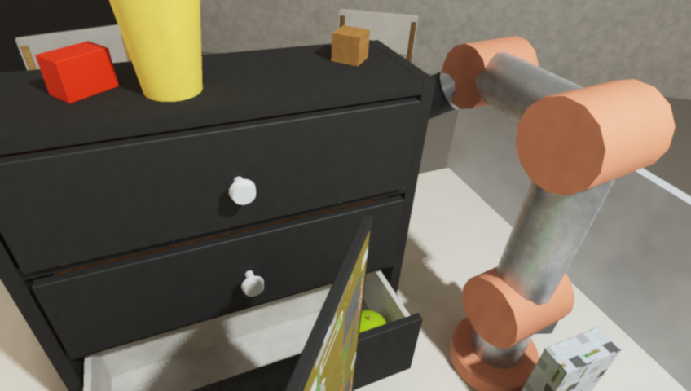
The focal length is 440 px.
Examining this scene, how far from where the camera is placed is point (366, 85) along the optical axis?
1.638 feet

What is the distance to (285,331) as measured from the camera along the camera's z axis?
74.1cm

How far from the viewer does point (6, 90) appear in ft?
1.451

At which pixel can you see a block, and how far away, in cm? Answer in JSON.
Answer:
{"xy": [77, 71], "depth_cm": 42.1}

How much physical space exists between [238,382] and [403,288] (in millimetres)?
404

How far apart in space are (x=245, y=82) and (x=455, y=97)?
0.400 m

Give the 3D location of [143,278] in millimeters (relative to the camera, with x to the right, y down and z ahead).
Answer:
(-229, 95, 501)

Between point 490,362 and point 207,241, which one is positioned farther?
point 490,362

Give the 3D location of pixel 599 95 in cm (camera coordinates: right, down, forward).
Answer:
(25.3, -9.9, 43.9)

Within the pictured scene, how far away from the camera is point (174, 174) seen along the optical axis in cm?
44.3

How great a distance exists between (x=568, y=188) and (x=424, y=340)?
411 mm

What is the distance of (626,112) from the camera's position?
43.0 centimetres

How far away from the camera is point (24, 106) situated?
0.417 meters

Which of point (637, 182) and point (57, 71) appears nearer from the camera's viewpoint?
point (57, 71)

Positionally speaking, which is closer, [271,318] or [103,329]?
[103,329]

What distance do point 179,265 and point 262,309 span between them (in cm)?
23.2

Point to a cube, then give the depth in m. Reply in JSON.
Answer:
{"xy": [349, 45], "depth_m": 0.532}

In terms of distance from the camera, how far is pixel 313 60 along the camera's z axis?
0.552m

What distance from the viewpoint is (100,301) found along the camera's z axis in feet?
1.625
